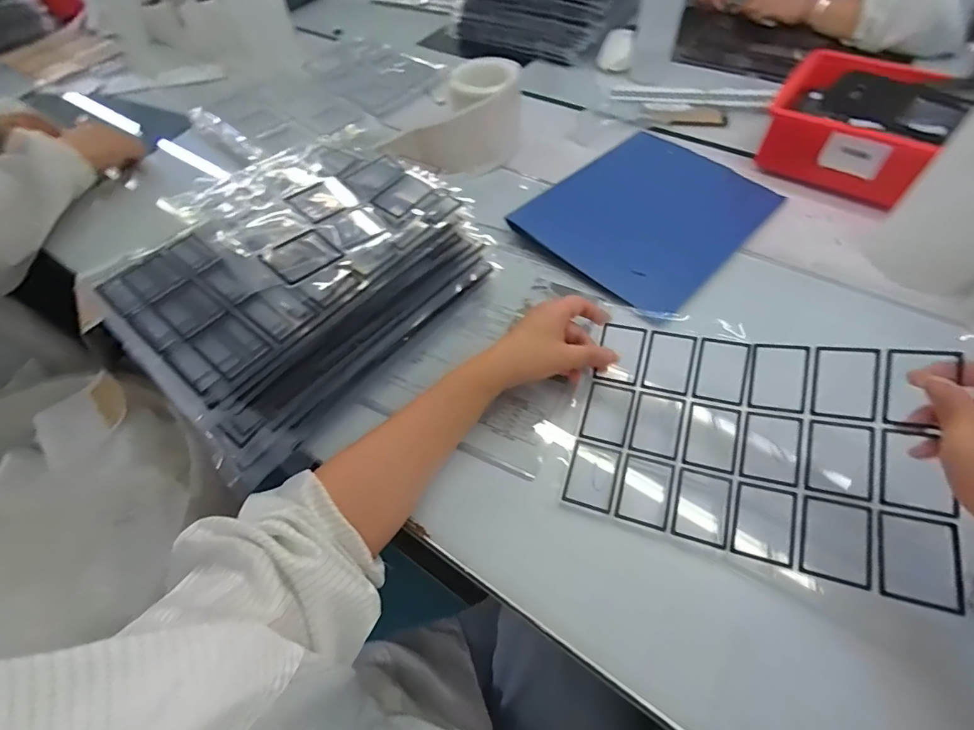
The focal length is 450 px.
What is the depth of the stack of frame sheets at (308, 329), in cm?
45.6
